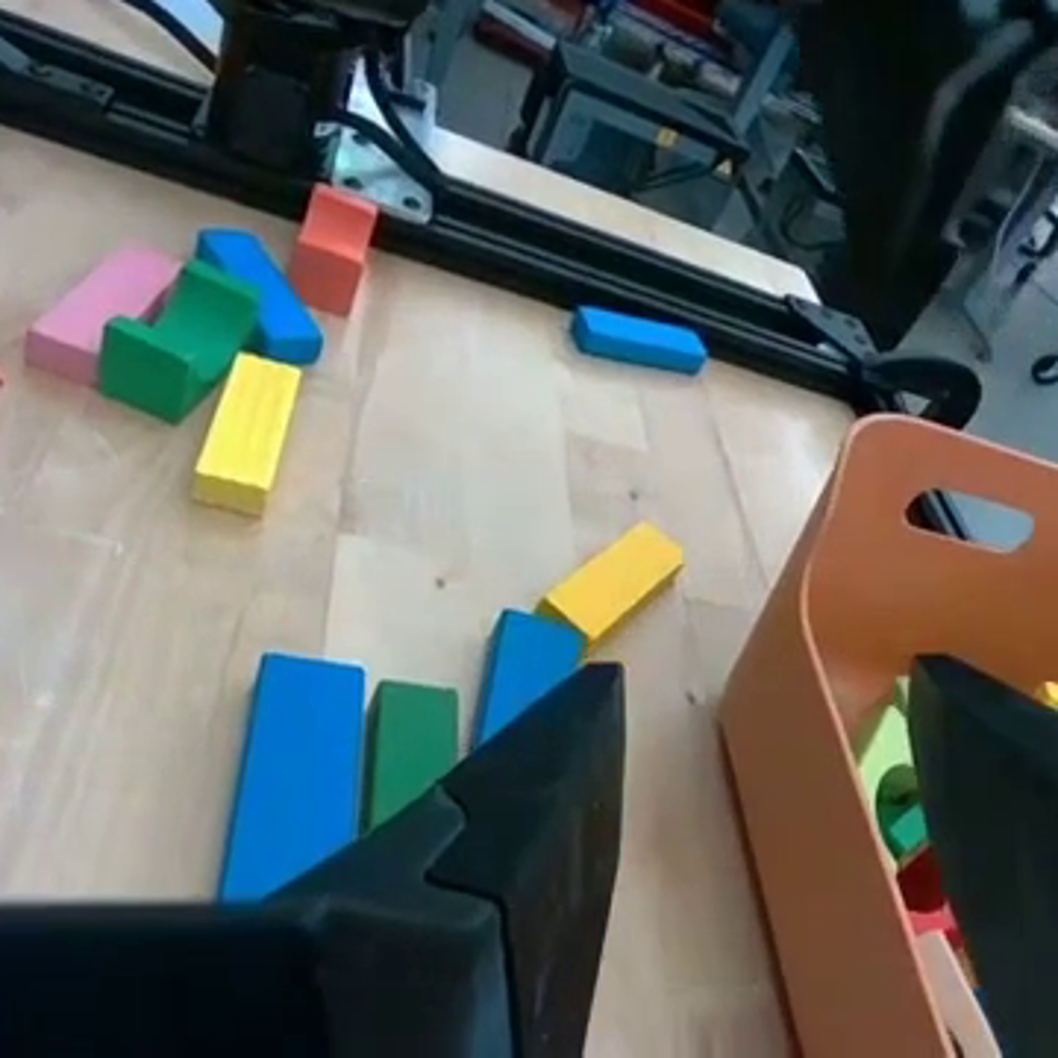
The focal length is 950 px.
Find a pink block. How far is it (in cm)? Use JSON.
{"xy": [124, 283], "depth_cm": 35.3}
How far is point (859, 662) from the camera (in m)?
0.394
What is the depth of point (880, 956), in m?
0.229
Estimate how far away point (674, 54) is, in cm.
333.7
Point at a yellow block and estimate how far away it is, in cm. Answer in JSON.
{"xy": [236, 465], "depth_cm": 31.2}
